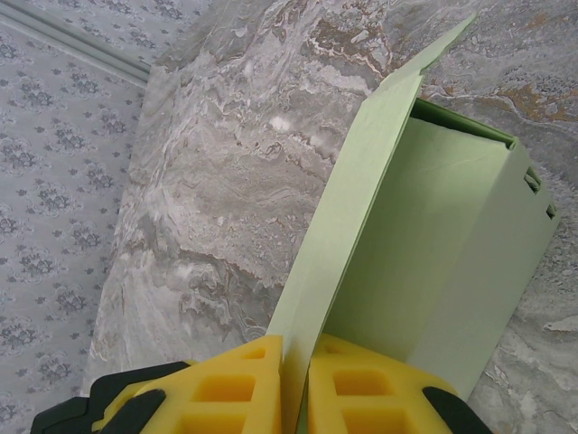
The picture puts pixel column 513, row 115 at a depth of 6.8 inches.
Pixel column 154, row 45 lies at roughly 26.2 inches from the camera.
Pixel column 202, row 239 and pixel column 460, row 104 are 10.9 inches apart.
